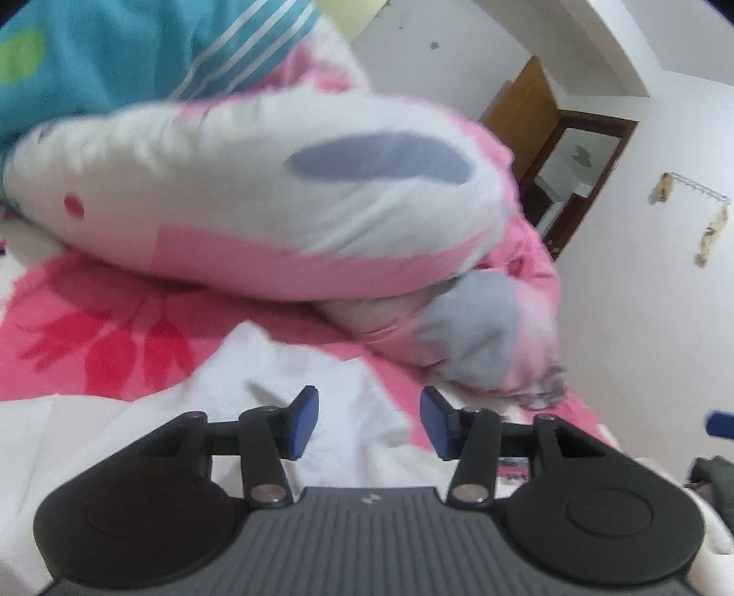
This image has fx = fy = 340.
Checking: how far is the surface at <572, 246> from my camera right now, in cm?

Estimated at 192.6 centimetres.

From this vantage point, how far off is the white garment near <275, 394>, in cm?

Approximately 22.4 centimetres.

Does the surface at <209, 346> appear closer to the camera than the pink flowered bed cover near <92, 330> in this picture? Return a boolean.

false

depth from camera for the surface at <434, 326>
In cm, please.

The depth is 37.2 centimetres.

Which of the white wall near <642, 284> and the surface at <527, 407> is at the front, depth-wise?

Pretty sure it's the surface at <527, 407>.

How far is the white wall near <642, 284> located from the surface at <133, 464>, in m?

About 2.033 metres apart.

